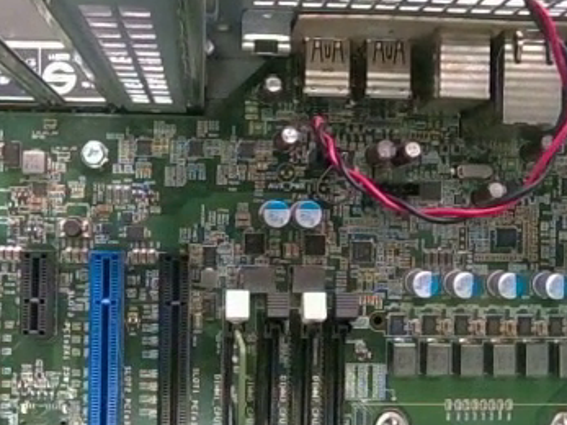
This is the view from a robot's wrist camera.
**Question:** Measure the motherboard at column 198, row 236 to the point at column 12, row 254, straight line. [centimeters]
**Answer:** 5.7

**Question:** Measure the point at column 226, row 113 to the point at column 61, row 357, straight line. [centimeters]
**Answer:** 9.1

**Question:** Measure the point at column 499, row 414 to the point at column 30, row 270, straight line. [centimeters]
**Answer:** 15.1

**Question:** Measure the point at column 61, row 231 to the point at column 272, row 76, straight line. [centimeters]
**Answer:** 7.9

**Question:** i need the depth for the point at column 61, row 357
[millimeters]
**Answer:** 191

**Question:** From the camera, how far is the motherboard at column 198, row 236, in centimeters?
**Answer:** 19.8

